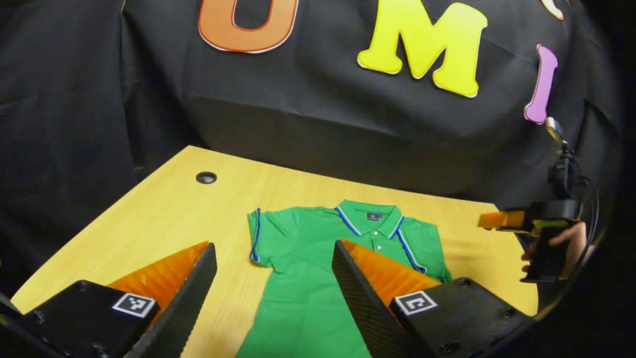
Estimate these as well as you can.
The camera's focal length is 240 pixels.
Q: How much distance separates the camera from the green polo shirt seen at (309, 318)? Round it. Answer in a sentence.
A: The depth is 29 centimetres.
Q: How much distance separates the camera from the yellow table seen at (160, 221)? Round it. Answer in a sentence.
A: The depth is 38 centimetres.
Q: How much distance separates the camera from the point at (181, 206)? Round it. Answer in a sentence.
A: The depth is 43 centimetres.
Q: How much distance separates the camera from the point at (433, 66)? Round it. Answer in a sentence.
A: The depth is 47 centimetres.
